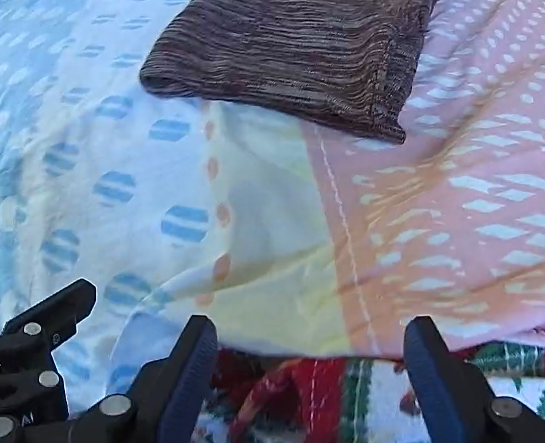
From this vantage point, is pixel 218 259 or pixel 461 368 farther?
pixel 218 259

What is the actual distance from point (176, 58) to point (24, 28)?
35.0 cm

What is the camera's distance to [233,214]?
0.233 meters

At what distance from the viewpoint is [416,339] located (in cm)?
10.2

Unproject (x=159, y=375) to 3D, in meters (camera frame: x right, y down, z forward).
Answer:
(-0.026, 0.035, 0.089)

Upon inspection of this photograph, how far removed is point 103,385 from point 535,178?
264mm

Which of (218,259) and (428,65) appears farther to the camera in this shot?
(428,65)

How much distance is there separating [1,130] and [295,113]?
0.263 meters

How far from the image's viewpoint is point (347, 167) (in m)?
0.251

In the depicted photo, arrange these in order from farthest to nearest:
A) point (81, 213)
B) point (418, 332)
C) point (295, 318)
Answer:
point (81, 213)
point (295, 318)
point (418, 332)

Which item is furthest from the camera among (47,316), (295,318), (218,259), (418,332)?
(218,259)

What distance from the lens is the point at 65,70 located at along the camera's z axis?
1.132 ft

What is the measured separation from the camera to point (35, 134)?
0.971ft

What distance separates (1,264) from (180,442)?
23.3cm

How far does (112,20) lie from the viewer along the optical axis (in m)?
0.391

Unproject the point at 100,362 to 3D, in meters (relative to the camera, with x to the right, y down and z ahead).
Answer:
(-0.096, 0.077, 0.206)

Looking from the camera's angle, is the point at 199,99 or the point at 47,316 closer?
the point at 47,316

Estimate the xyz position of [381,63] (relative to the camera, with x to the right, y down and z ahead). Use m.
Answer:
(0.066, -0.099, 0.240)

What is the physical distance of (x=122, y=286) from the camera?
22.6cm

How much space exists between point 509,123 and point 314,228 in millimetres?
139

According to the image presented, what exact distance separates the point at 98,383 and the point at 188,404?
144mm

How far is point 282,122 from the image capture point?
0.268 meters

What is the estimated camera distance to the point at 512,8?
0.328 metres
